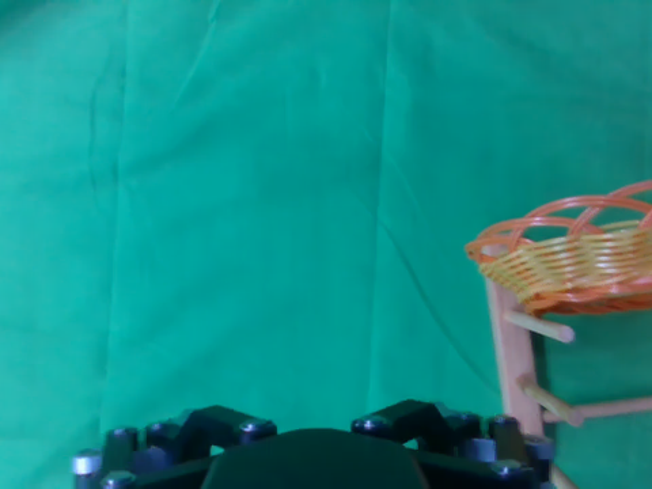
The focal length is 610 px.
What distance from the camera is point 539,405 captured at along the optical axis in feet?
1.37

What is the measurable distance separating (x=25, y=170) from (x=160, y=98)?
0.343 feet

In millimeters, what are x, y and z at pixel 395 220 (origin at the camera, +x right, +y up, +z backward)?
(49, 16, -425)

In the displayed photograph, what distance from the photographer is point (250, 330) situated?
0.42 metres

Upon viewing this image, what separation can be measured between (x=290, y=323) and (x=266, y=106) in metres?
0.15

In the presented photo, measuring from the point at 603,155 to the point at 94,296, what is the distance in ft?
1.20

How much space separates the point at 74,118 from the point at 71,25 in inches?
2.53

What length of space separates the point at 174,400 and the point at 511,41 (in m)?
0.34

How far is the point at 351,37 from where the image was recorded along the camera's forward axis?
0.42 meters

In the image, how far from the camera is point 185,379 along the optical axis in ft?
1.39

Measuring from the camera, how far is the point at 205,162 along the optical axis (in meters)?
0.42

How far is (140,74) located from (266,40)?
90mm

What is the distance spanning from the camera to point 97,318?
0.42 meters

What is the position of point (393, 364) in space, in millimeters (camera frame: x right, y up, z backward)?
(46, -83, -425)

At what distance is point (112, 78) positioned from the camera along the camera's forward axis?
421 mm

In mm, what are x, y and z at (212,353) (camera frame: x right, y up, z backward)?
(-78, -75, -423)

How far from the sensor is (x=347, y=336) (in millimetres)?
425

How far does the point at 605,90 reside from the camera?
1.400 ft
